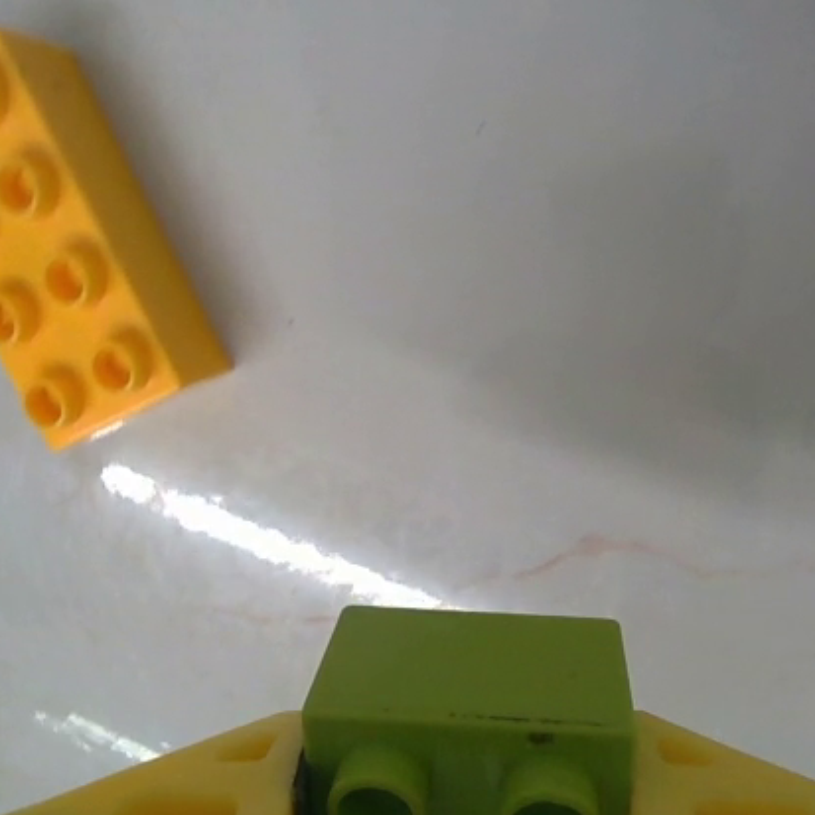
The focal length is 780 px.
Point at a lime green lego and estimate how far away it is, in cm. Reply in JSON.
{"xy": [470, 739], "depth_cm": 7.1}
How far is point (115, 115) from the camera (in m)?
0.140
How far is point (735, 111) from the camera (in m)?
0.119
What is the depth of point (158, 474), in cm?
16.1
